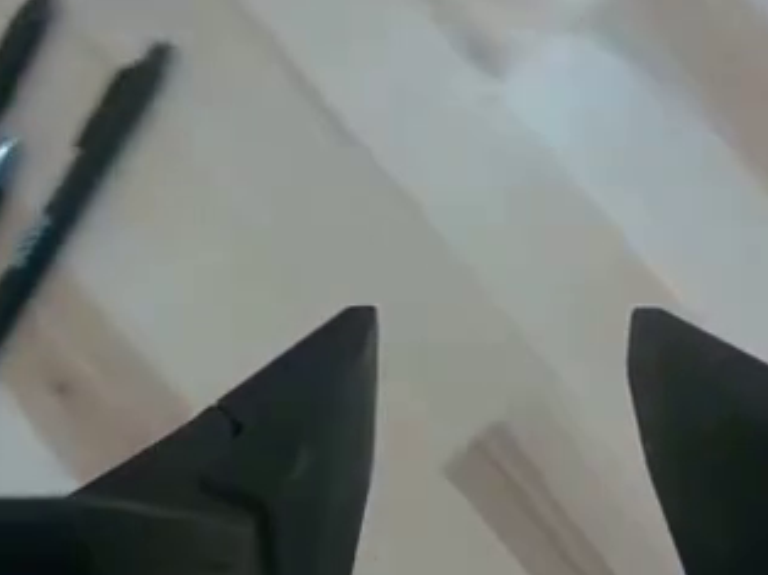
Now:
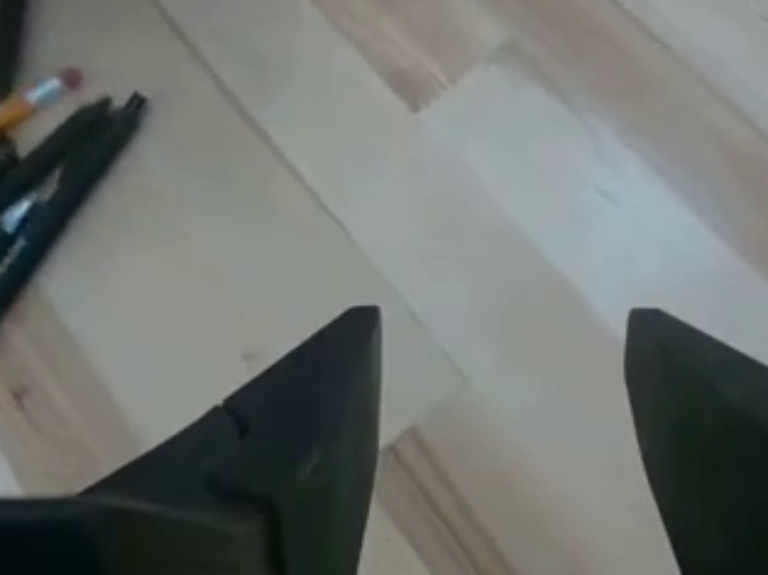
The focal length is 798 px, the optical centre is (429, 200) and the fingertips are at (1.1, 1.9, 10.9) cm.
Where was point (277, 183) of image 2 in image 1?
[332, 150]
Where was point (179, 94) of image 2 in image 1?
[208, 37]
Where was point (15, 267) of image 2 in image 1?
[40, 248]
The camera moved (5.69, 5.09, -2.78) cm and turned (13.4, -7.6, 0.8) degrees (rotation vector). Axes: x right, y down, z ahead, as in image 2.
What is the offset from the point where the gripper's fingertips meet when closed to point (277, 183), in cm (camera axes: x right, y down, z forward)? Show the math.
In image 1: (332, 150)
Lens distortion: small
With the camera's turn undone = (332, 150) rotated by (-13.4, 7.6, -0.8) degrees = (439, 339)
Shift in x = 439 − 277 = 162 px
Pixels from centre = 439 − 429 = 10 px
Depth = (focal length × move right − pixels from centre × move ahead) / shift = (798 × 5.69 − 10 × (-2.78)) / 162 = (4540.62 − (-27.8)) / 162 = 4568.42 / 162 = 28.2 cm
Right of the camera = (x − centre x) × depth / focal length = (277 − 429) × 28.2 / 798 = -5.4 cm
Down from the camera = (y − centre y) × depth / focal length = (183 − 200) × 28.2 / 798 = -0.6 cm
Offset = (right, down, depth) − fingertips = (-5.4, -0.6, 28.2) − (1.1, 1.9, 10.9) = (-6.5, -2.5, 17.3) cm
Between the fingers? no
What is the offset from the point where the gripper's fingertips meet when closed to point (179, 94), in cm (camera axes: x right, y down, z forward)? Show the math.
In image 1: (208, 37)
Lens distortion: small
With the camera's turn undone = (208, 37) rotated by (-13.4, 7.6, -0.8) degrees = (321, 230)
Shift in x = 321 − 179 = 142 px
Pixels from centre = 321 − 429 = -108 px
Depth = (focal length × move right − pixels from centre × move ahead) / shift = (798 × 5.69 − (-108) × (-2.78)) / 142 = (4540.62 − 300.24) / 142 = 4240.38 / 142 = 29.9 cm
Right of the camera = (x − centre x) × depth / focal length = (179 − 429) × 29.9 / 798 = -9.4 cm
Down from the camera = (y − centre y) × depth / focal length = (94 − 200) × 29.9 / 798 = -4.0 cm
Offset = (right, down, depth) − fingertips = (-9.4, -4.0, 29.9) − (1.1, 1.9, 10.9) = (-10.5, -5.9, 19.0) cm
Between the fingers? no
